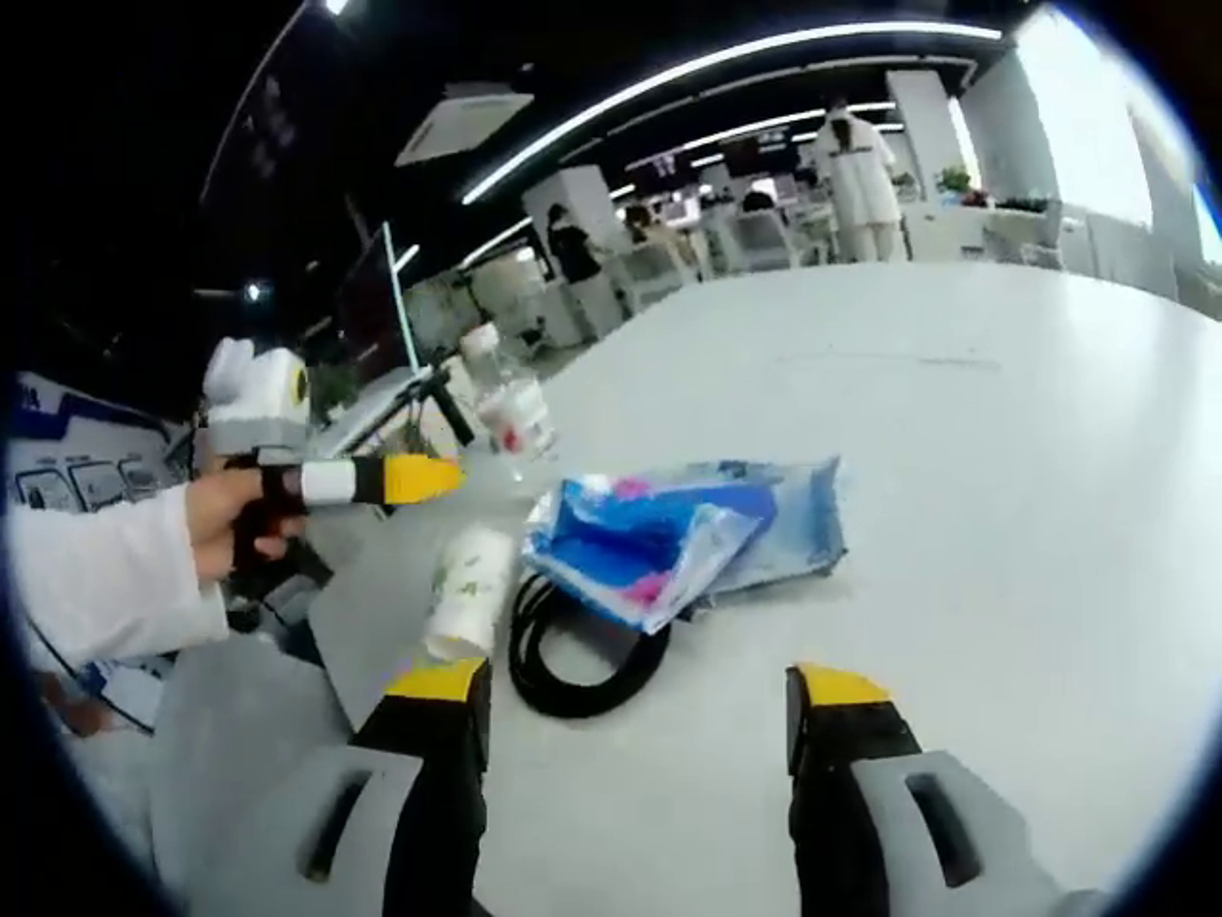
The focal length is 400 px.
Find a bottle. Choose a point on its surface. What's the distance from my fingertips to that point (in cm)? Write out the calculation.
Where the fingertips would meet: at (663, 642), depth: about 12.8 cm
Bottle: at (510, 405), depth: about 33.3 cm
Forward = object depth - fingertip depth = 33.3 - 12.8 = 20.5 cm
Right of the fingertips: about -11.4 cm
Down from the fingertips: about -11.7 cm
Straight-line distance = sqrt(forward^2 + right^2 + down^2) = sqrt(20.5^2 + (-11.4)^2 + (-11.7)^2) = 26.2 cm
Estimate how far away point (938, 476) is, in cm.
23.0
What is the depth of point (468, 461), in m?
0.573
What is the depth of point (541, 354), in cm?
428.8
